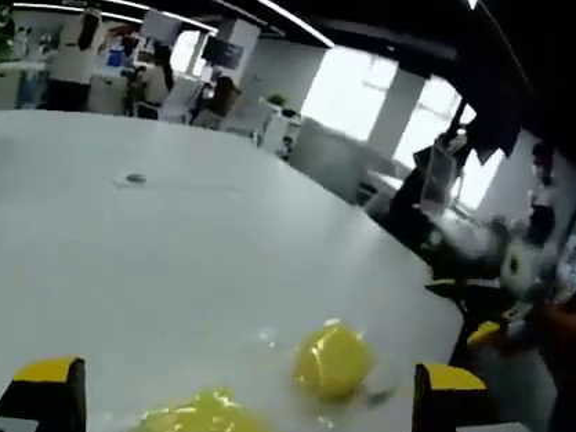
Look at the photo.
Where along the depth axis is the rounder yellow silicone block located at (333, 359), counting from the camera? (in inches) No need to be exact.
10

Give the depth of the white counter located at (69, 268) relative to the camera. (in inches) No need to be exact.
10

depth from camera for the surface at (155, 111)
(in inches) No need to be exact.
89

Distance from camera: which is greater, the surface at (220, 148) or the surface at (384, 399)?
surface at (220, 148)

